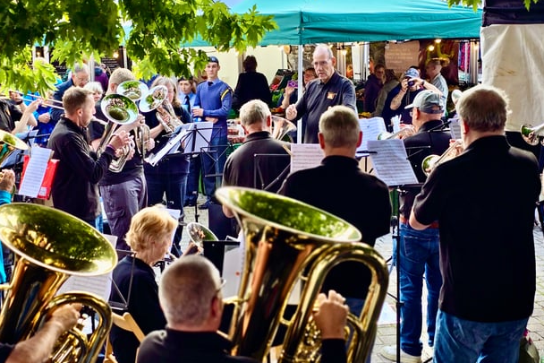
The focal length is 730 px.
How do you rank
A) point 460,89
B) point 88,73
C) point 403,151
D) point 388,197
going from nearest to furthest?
point 388,197 < point 403,151 < point 88,73 < point 460,89

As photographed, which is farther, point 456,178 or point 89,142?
point 89,142

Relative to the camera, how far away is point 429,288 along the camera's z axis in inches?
227

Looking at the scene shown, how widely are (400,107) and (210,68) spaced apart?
3208 mm

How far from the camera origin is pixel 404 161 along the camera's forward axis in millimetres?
4974

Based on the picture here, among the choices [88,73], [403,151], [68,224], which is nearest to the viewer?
[68,224]

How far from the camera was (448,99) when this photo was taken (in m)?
12.8

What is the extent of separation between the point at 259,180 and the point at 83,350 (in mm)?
2731

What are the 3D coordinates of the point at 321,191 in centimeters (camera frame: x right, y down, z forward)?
(27, 5, 394)

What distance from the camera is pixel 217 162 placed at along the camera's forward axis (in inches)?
431

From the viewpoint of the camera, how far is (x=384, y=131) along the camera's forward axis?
6690mm

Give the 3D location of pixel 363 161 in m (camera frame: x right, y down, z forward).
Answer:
(1.09, -0.23, 8.69)

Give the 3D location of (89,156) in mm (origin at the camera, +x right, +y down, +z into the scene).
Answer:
(-1568, -215, 6269)

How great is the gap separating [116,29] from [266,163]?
2123mm

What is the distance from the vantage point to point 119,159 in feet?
22.6

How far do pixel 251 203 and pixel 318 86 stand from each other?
17.0 feet

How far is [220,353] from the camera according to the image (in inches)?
106

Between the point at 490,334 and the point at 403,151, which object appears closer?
the point at 490,334

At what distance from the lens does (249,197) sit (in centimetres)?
284

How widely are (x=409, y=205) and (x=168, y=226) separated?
81.5 inches

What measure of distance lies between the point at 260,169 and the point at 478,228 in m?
2.35

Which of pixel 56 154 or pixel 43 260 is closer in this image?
pixel 43 260

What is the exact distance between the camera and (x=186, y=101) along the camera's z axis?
36.7ft
